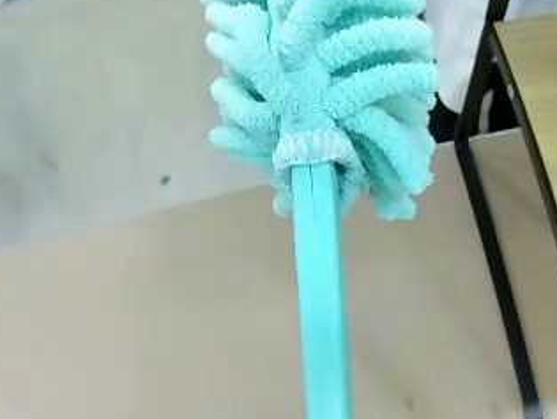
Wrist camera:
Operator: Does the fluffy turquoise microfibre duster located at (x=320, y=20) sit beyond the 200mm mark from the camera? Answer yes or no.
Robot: No
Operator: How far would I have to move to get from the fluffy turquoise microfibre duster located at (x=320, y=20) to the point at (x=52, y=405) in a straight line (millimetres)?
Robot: It's about 405mm.
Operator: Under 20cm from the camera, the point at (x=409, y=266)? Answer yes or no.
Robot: No
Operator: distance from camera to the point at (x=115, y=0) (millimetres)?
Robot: Looks like 1744mm.
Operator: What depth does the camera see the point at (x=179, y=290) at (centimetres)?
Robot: It's 45.5cm away.
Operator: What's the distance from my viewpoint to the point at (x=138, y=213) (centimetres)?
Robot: Roughly 150.5cm from the viewpoint.
